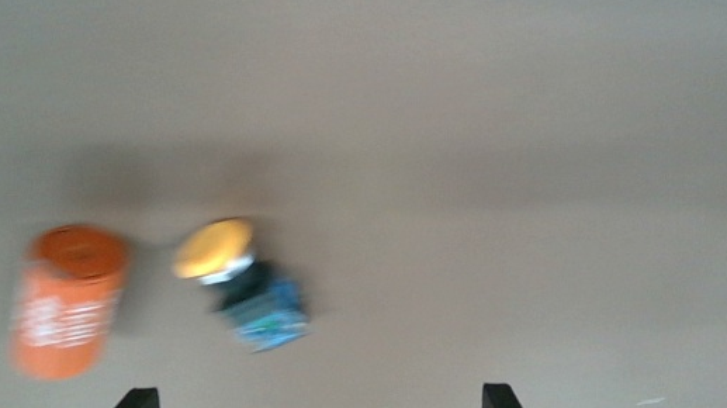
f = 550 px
- In image pixel coordinates, with x growing rightward, does the yellow button at (215, 245) have a smaller x value than the orange cylinder at (75, 273)? Answer in JSON.
- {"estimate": "no"}
- If the image is rotated 180 degrees, which side of the orange cylinder at (75, 273) does the yellow button at (215, 245) end up on: right or left? Answer in JSON.
- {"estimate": "left"}
